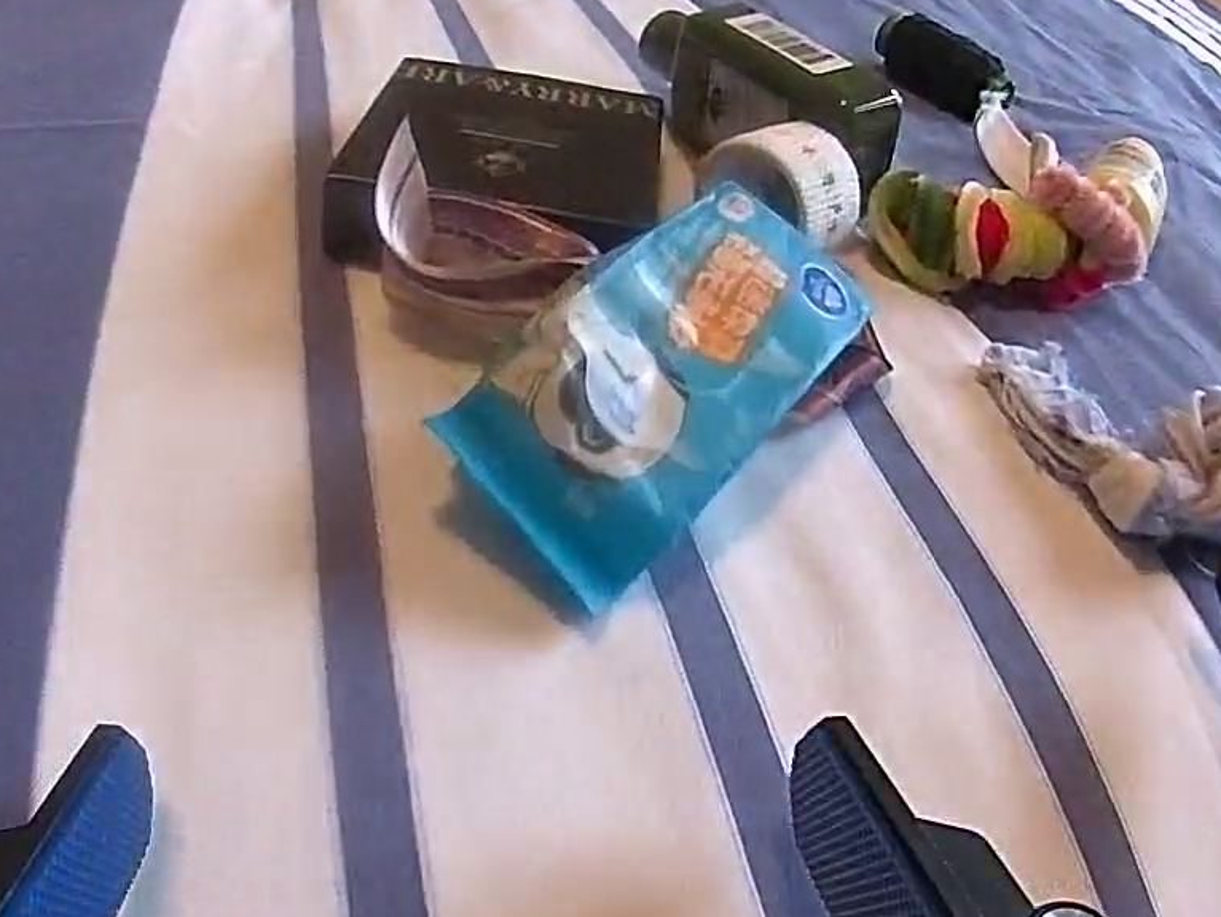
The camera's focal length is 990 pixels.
What does the blue wipes packet measure across (centimetres)? Format: JSON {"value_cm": 4.0}
As seen in the photo, which lies farther from the camera: the blue wipes packet or the black box? Format: JSON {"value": "black box"}
